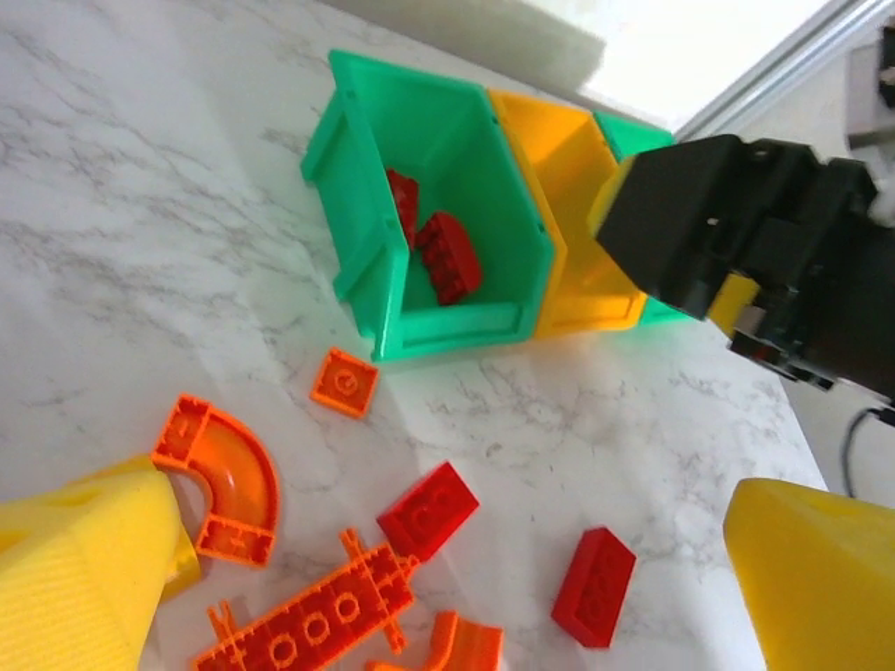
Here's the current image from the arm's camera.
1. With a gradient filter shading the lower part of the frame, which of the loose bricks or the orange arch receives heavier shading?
the loose bricks
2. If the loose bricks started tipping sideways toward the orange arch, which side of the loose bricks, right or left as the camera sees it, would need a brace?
left
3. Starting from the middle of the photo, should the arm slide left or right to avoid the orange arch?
right
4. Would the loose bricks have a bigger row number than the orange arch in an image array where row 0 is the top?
yes
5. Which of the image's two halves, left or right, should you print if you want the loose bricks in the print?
right
